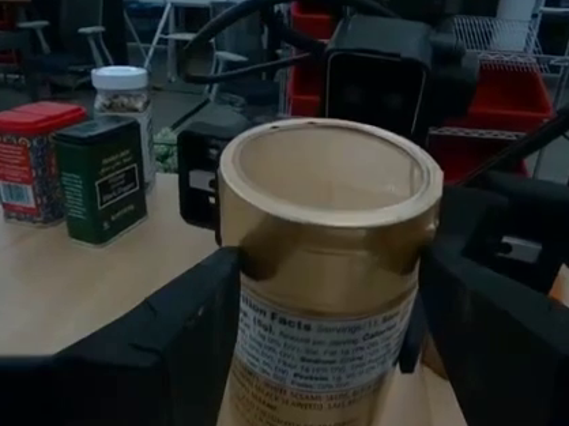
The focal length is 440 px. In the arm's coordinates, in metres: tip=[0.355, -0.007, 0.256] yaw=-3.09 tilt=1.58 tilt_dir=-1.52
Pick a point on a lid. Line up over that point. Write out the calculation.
Lid: at (40, 119)
Where the gripper would land: (322, 364)
Offset right in the image ~ -0.194 m
Offset up in the image ~ 0.220 m
Image right, in the arm's axes = (cos(yaw), sin(yaw)) = (cos(-3.09), sin(-3.09)) = (-0.999, -0.052)
Image up, in the arm's axes = (-sin(yaw), cos(yaw)) = (0.052, -0.999)
Move = offset right * image right + offset up * image up = -0.194 * (-0.999, -0.052) + 0.220 * (0.052, -0.999) = (0.205, -0.210) m
Target = tip + move = (0.355, -0.007) + (0.205, -0.210) = (0.560, -0.217) m
Distance to move = sqrt(0.205**2 + (-0.210)**2) = 0.293 m
Lined up already (within 0.02 m)? 0.293 >= 0.02, so no
